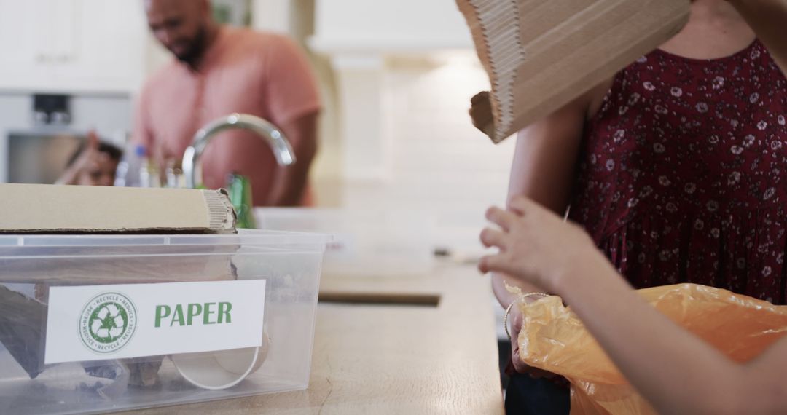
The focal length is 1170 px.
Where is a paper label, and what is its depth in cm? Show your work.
Pixel: (153, 319)
Endpoints: (47, 327), (263, 311)
Span in the image = sqrt((263 - 47)**2 + (327 - 311)**2) = 217 px
Real span ~ 20.6 cm
Distance = focal length * real span / span in the image = 1170 * 20.6 / 217 = 111.1 cm
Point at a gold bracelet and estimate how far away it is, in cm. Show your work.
Pixel: (514, 303)
Endpoints: (503, 326), (534, 293)
Span in the image = sqrt((534 - 503)**2 + (326 - 293)**2) = 45 px
Real span ~ 5.0 cm
Distance = focal length * real span / span in the image = 1170 * 5.0 / 45 = 130.0 cm
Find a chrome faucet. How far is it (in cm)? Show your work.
Pixel: (234, 124)
Endpoints: (183, 153), (283, 134)
Span in the image = sqrt((283 - 183)**2 + (153 - 134)**2) = 102 px
Real span ~ 17.7 cm
Distance = focal length * real span / span in the image = 1170 * 17.7 / 102 = 203.0 cm
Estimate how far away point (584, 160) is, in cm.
139.6
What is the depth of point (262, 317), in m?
1.162
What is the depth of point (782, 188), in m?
1.360
